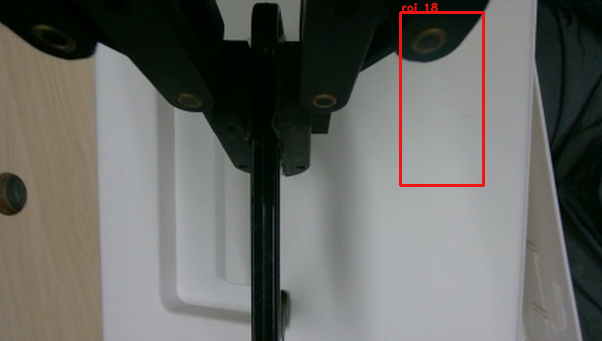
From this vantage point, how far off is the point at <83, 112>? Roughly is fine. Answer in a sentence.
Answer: The camera sees the point at <83, 112> at a depth of 32 centimetres.
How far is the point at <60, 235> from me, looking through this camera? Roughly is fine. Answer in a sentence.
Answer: Looking through the camera, the point at <60, 235> is about 33 centimetres away.
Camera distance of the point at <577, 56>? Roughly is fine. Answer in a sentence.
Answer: From the lens, the point at <577, 56> is about 29 centimetres away.
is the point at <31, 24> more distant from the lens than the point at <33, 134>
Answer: No
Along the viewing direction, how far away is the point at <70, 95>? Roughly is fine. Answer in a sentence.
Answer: The distance from the camera to the point at <70, 95> is 32 centimetres.
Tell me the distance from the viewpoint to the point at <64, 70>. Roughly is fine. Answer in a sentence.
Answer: The distance between the camera and the point at <64, 70> comes out to 33 centimetres.
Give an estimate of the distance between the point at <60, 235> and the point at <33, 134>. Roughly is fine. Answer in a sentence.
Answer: The direct distance between the point at <60, 235> and the point at <33, 134> works out to 11 centimetres.
